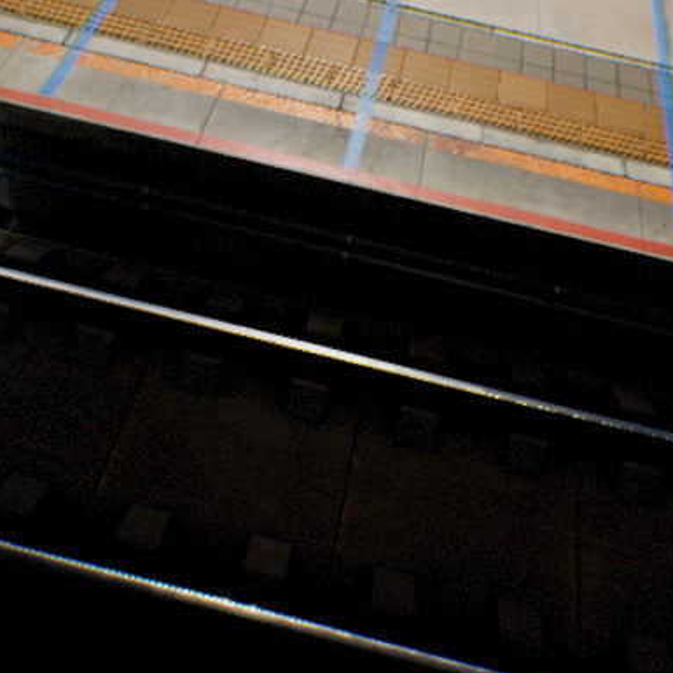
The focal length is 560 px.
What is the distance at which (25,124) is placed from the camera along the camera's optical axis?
495cm

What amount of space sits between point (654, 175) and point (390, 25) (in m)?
3.07

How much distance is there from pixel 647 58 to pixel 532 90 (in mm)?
1546

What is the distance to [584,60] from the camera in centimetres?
570

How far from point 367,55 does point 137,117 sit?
94.2 inches

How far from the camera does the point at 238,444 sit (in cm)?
508

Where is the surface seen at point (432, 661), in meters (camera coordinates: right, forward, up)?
(0.67, 4.33, -2.23)

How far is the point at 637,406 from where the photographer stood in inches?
215

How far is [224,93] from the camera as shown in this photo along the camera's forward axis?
5.01 meters

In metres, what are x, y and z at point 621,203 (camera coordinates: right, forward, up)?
(2.60, 5.00, 1.23)

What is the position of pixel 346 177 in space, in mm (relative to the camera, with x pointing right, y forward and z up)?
(92, 4785, 1417)

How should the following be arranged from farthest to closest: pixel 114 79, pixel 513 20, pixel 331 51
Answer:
pixel 513 20, pixel 331 51, pixel 114 79

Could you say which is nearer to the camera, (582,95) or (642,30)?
(582,95)

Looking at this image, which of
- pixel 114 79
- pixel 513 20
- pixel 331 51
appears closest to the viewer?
pixel 114 79

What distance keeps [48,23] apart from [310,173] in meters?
3.13

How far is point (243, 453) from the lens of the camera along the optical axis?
506 cm

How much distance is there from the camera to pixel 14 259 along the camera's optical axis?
17.4 ft

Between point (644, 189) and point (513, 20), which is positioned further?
point (513, 20)

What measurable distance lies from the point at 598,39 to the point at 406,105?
2.56m

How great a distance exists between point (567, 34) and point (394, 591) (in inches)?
229

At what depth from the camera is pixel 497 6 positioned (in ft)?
19.3

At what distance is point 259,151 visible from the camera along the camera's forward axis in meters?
4.79
